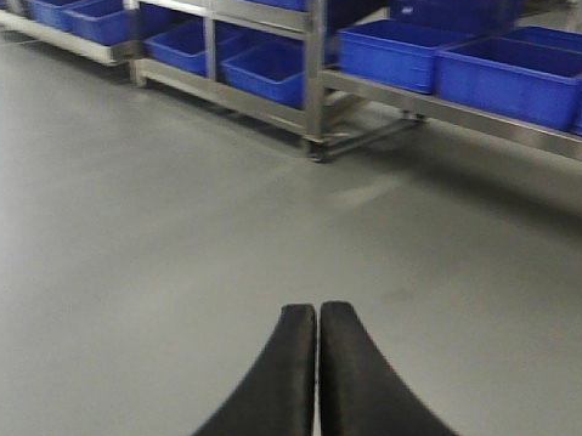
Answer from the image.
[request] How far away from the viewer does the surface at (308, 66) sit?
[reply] about 242.8 centimeters
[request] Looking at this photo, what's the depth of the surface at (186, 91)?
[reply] about 328.8 centimeters
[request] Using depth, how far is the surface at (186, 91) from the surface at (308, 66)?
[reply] about 107.3 centimeters
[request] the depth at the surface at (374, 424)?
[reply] about 7.5 centimeters
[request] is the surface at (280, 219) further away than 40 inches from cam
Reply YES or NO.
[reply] YES
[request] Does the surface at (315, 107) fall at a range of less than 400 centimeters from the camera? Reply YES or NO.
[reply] YES
